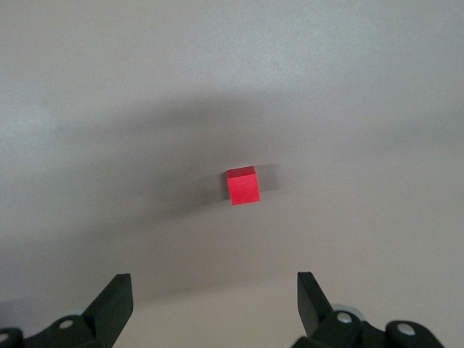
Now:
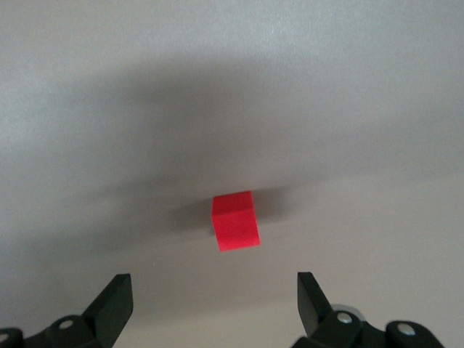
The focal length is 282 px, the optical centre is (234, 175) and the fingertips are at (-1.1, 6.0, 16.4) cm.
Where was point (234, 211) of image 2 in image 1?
[243, 175]
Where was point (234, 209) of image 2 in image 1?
[243, 174]
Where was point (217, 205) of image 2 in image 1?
[230, 173]
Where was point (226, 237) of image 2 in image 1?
[237, 194]
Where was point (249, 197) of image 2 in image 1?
[253, 169]
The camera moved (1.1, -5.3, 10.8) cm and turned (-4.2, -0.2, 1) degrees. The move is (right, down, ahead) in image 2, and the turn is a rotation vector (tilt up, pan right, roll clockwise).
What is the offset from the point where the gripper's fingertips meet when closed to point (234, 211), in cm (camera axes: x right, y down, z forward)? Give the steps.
Match in image 1: (243, 175)
Lens distortion: small
With the camera's turn undone = (243, 175) rotated by (4.2, 0.2, -1) degrees = (244, 154)
Parallax in y = 154 - 211 = -57 px
Pixels from centre = 154 - 175 = -21 px
Depth = (focal length * move down - pixels from centre * move ahead) / parallax = (282 * (-5.3) - (-21) * 10.8) / (-57) = (-1494.6 - (-226.8)) / (-57) = -1267.8 / (-57) = 22.2 cm
Right of the camera = (x - centre x) * depth / focal length = (234 - 234) * 22.2 / 282 = 0.0 cm
Down from the camera = (y - centre y) * depth / focal length = (211 - 175) * 22.2 / 282 = 2.8 cm
From the fingertips = (right, down, depth) - fingertips = (0.0, 2.8, 22.2) - (-1.1, 6.0, 16.4) = (1.1, -3.2, 5.8) cm
Would closing now pinch that exact spot? no
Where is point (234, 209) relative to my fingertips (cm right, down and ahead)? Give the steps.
Match in image 1: (243, 174)
Lens distortion: small
With the camera's turn undone = (243, 174) rotated by (4.2, 0.2, -1) degrees = (244, 153)
Parallax in y = 153 - 209 = -56 px
Pixels from centre = 153 - 175 = -22 px
Depth = (focal length * move down - pixels from centre * move ahead) / parallax = (282 * (-5.3) - (-22) * 10.8) / (-56) = (-1494.6 - (-237.6)) / (-56) = -1257 / (-56) = 22.4 cm
Right of the camera = (x - centre x) * depth / focal length = (234 - 234) * 22.4 / 282 = 0.0 cm
Down from the camera = (y - centre y) * depth / focal length = (209 - 175) * 22.4 / 282 = 2.7 cm
From the fingertips = (right, down, depth) - fingertips = (0.0, 2.7, 22.4) - (-1.1, 6.0, 16.4) = (1.1, -3.3, 6.0) cm
Would closing now pinch that exact spot? no
